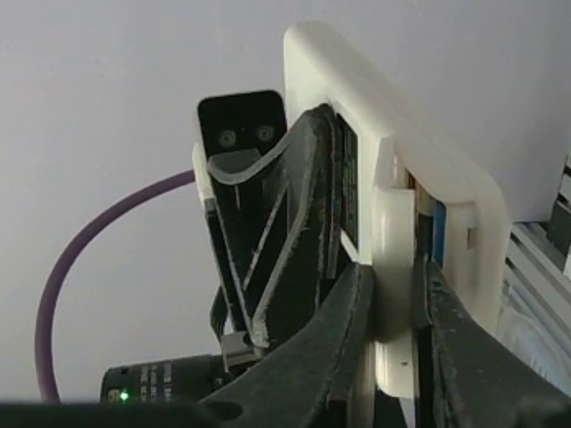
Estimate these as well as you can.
Could you check which is nearer to the camera, the spot at pixel (107, 94) or the spot at pixel (555, 186)? Tell me briefly. -> the spot at pixel (107, 94)
If you measured straight from the spot at pixel (555, 186) to the spot at pixel (338, 214) with a ruler, what would you get? Give it in inches. Tell me briefly. -> About 23 inches.
What depth would a depth sensor at the camera report for the spot at pixel (17, 223)? Give it in inches. Answer in a sentence. -> Its depth is about 26 inches.
What's the length of the vector from the spot at pixel (107, 94) to the spot at pixel (517, 271)? Give it in inches. Tell me briefly. -> Just about 17 inches.
If you measured straight from the spot at pixel (99, 128) to the spot at pixel (481, 109) with a ruler, what would you get? Give it in inches. Answer in a sentence. -> My estimate is 14 inches.
